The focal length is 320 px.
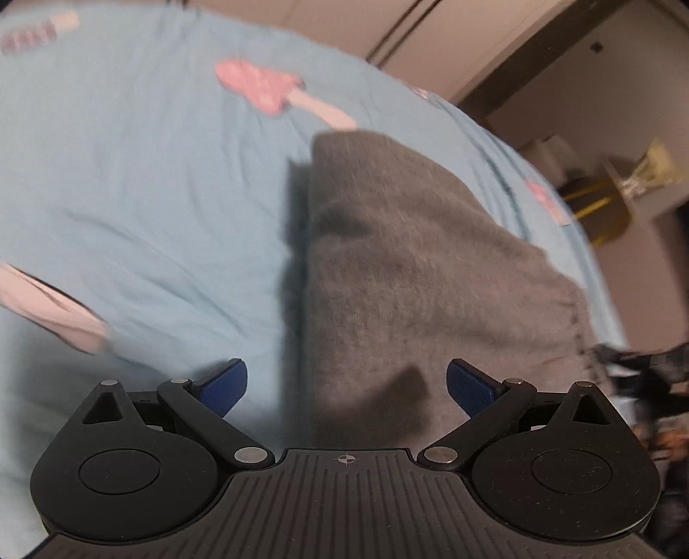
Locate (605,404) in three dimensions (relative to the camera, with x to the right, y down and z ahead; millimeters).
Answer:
(76, 36, 67)

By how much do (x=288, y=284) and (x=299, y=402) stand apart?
69 mm

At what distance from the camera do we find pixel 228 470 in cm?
5.9

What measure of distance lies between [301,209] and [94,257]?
0.14 m

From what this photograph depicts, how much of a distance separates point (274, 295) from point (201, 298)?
0.138 ft

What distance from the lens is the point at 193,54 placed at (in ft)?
0.73

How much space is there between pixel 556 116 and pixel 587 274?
6.496 ft

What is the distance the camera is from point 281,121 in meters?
0.24

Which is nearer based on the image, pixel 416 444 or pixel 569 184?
pixel 416 444

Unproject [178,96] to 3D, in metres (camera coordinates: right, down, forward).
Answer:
(-0.132, -0.146, 0.194)

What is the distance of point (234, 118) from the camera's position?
21.5 cm

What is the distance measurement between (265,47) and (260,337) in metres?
0.34

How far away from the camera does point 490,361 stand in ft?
0.62

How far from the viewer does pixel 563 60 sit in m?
1.59

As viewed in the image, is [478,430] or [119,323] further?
[119,323]

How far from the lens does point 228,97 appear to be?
22.0 cm

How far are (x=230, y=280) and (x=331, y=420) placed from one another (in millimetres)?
91

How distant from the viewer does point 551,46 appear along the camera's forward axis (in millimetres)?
1616

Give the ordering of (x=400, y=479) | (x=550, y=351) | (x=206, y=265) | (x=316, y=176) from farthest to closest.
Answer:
(x=550, y=351) > (x=316, y=176) > (x=206, y=265) > (x=400, y=479)

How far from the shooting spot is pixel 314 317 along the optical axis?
0.516 ft

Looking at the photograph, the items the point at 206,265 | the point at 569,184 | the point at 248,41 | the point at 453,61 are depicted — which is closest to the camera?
the point at 206,265

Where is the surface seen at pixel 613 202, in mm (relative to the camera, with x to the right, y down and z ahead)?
(1624, -501, 1425)

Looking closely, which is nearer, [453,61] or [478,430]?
[478,430]
